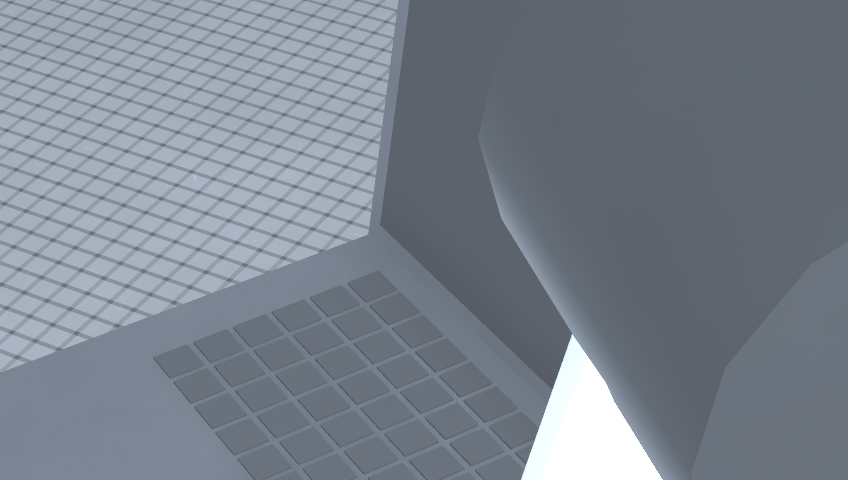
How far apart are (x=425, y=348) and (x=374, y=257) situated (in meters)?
0.070

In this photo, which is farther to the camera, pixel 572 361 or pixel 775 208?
pixel 572 361

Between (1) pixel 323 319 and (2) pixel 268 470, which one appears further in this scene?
(1) pixel 323 319

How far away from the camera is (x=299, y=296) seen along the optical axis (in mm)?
973

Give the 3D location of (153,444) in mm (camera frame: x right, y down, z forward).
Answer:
(-109, 82, 896)

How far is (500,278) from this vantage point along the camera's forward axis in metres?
0.923

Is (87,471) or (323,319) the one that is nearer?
(87,471)

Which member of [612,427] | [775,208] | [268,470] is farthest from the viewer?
[268,470]

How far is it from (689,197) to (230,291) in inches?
24.13

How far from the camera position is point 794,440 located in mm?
373

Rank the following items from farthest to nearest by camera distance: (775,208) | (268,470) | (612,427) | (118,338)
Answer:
(118,338) → (268,470) → (612,427) → (775,208)

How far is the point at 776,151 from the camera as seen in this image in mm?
371

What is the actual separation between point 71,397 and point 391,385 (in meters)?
0.133

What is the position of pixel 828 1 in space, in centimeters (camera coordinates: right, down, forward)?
(7.2, -4.3, 39.7)

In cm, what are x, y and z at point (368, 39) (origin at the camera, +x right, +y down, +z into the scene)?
(-2.9, -10.6, 117.0)

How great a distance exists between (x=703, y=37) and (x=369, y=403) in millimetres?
532

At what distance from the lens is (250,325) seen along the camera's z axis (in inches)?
37.63

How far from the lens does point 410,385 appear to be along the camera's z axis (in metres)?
0.923

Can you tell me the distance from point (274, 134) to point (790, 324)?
0.757 meters

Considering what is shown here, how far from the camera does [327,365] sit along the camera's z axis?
93.3cm

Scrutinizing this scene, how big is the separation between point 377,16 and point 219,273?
0.774 ft

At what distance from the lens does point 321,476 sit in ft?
2.879

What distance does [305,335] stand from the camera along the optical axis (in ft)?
3.115
